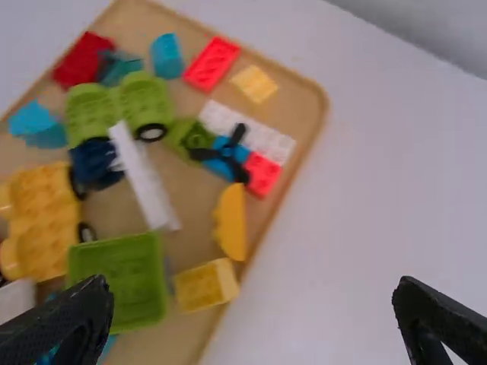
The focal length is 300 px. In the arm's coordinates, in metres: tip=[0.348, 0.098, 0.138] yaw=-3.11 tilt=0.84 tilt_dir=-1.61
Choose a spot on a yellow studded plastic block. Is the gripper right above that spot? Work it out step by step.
Yellow studded plastic block: pixel (47, 220)
Spot straight below the gripper: (236, 299)
Error right in the picture ≈ -0.152 m
Error up in the picture ≈ 0.060 m
Picture right, in the arm's axes = (cos(yaw), sin(yaw)) = (cos(-3.11), sin(-3.11)) = (-1.000, -0.032)
Picture up, in the arm's axes = (-sin(yaw), cos(yaw)) = (0.032, -1.000)
Move = error right * picture right + error up * picture up = -0.152 * (-1.000, -0.032) + 0.060 * (0.032, -1.000) = (0.154, -0.055) m
New position = tip + move = (0.348, 0.098) + (0.154, -0.055) = (0.502, 0.043) m
Length of the move = sqrt(0.154^2 + (-0.055)^2) = 0.164 m
Lined up (within 0.02 m)? 0.164 >= 0.02, so no
